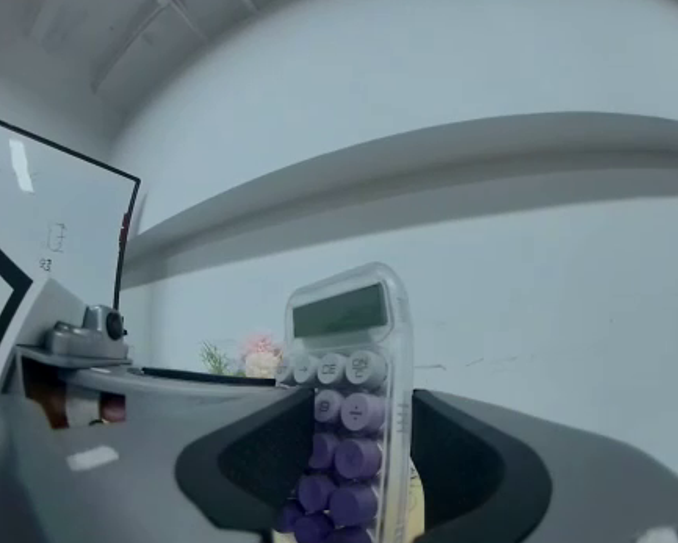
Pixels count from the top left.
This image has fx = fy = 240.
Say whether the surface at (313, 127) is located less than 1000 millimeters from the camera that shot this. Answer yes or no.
yes
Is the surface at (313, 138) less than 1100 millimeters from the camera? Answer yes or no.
yes
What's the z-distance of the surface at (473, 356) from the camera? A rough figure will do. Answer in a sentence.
From the viewpoint of this photo, the surface at (473, 356) is 446 millimeters away.
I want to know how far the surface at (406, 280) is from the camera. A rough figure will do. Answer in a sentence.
The estimated depth of the surface at (406, 280) from the camera is 538 millimeters.
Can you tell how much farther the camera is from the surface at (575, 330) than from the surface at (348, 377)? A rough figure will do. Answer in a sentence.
The extra depth of the surface at (575, 330) over the surface at (348, 377) is 256 millimeters.
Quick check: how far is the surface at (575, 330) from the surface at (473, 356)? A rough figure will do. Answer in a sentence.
Between the surface at (575, 330) and the surface at (473, 356), the distance is 242 millimeters.
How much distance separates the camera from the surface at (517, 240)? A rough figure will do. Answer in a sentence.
By my estimate, the surface at (517, 240) is 452 millimeters from the camera.
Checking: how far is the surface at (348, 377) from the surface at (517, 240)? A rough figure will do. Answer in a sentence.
The real-world distance between the surface at (348, 377) and the surface at (517, 240) is approximately 545 millimeters.
